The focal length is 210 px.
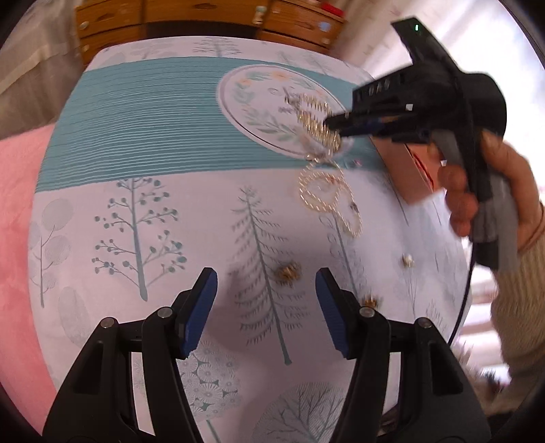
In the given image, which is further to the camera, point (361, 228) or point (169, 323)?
point (361, 228)

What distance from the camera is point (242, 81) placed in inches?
10.03

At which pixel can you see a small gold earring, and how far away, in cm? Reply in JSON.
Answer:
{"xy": [288, 271], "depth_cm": 16.2}

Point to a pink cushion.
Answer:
(17, 204)

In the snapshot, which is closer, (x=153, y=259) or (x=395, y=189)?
(x=153, y=259)

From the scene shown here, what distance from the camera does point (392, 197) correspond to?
257 mm

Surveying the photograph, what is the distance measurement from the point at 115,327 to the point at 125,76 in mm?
322

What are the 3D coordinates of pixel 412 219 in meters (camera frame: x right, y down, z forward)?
(0.214, 0.009, 0.255)

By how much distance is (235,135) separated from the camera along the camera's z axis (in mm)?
213

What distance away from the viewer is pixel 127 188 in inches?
6.23

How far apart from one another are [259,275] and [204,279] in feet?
0.225

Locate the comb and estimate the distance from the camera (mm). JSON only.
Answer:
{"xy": [315, 124], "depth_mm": 260}

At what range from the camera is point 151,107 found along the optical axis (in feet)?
0.643

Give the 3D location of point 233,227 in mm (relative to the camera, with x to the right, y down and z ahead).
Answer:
(-29, 12, 176)

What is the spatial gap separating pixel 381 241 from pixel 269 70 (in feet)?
1.000

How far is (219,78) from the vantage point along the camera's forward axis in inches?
9.67

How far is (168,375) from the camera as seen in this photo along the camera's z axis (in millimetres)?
45

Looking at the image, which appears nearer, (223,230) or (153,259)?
(153,259)

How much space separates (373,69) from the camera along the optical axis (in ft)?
1.806

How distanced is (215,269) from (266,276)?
0.042m
